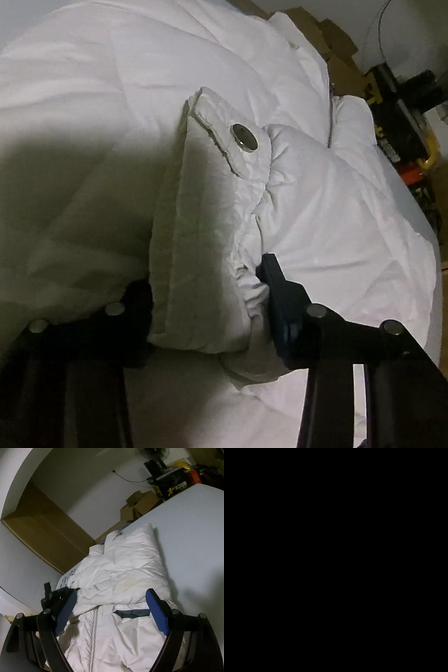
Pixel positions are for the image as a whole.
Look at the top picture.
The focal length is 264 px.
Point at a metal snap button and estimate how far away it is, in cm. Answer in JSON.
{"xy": [244, 137], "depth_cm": 12.9}
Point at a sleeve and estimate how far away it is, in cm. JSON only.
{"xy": [204, 203], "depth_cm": 10.3}
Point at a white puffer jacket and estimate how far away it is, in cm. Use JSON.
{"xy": [101, 83], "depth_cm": 12.4}
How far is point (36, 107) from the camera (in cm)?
9.8
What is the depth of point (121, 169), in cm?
11.7
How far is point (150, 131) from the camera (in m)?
0.134
